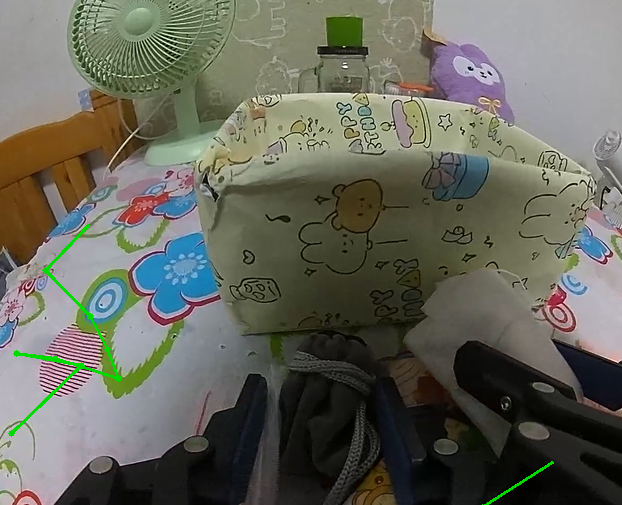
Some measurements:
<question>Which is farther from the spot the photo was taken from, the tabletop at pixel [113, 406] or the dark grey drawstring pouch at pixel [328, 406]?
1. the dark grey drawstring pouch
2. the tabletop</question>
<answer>2</answer>
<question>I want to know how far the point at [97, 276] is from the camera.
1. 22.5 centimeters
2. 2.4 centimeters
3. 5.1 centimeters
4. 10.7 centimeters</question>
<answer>1</answer>
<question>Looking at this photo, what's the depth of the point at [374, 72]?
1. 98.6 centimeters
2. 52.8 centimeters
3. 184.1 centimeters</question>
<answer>2</answer>
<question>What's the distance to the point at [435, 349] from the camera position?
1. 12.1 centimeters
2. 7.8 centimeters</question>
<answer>1</answer>
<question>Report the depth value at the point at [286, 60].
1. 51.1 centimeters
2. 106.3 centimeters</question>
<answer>1</answer>
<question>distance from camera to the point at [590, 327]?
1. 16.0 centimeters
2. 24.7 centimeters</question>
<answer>1</answer>
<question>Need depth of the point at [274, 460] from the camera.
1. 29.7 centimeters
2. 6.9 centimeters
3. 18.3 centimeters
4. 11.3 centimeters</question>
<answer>4</answer>
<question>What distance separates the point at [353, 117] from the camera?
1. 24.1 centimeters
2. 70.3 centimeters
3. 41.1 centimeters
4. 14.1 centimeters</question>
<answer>1</answer>
